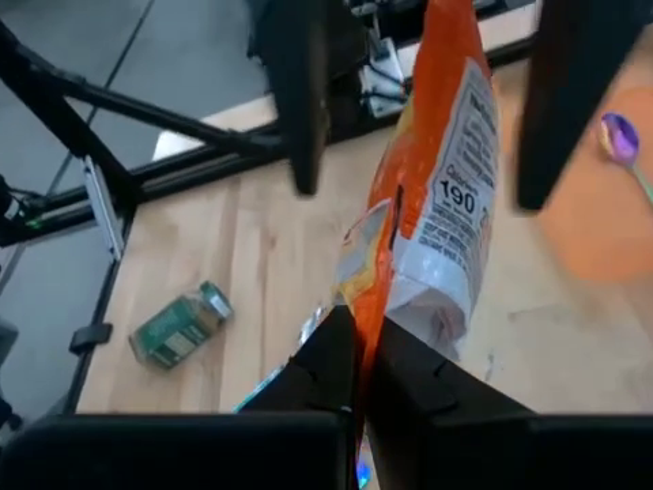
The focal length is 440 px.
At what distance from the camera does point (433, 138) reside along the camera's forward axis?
0.356 ft

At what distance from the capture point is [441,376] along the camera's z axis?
0.069 m

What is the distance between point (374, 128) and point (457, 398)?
578 mm

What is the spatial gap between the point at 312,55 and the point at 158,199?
0.647 meters

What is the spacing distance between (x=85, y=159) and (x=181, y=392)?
0.370 meters

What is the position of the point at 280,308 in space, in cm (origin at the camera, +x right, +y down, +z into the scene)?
(-5.0, 6.9, 47.6)

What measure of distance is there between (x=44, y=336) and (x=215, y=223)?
66.55 inches

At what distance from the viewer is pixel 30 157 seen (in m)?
2.744

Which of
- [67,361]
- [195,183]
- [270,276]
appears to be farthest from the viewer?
[67,361]

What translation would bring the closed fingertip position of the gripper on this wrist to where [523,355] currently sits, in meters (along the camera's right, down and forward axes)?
(0.156, 0.073, 0.259)

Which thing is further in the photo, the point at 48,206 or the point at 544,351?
the point at 48,206

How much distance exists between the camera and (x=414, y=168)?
0.106m

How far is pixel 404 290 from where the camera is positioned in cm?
10.0

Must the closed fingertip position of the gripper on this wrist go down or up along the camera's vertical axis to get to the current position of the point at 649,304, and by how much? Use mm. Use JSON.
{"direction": "down", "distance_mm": 29}

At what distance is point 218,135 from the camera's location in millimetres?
604

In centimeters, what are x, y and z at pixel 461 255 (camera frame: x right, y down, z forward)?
(3.3, 0.3, 10.9)

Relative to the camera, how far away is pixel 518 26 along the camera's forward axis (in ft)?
2.077

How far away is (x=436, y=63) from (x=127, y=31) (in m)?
4.499

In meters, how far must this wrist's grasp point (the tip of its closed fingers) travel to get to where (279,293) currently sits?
0.387

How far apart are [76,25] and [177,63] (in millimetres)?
2305

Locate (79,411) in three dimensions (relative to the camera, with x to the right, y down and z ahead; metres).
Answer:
(-0.276, 0.186, 0.475)

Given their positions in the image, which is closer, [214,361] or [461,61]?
[461,61]

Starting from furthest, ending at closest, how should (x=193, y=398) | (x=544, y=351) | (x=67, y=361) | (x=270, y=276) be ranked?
(x=67, y=361), (x=270, y=276), (x=193, y=398), (x=544, y=351)

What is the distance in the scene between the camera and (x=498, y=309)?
0.399 meters

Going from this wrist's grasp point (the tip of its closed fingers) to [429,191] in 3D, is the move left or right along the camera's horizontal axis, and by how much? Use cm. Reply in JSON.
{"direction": "right", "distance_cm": 1.8}

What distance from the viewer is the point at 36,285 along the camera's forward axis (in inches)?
82.24
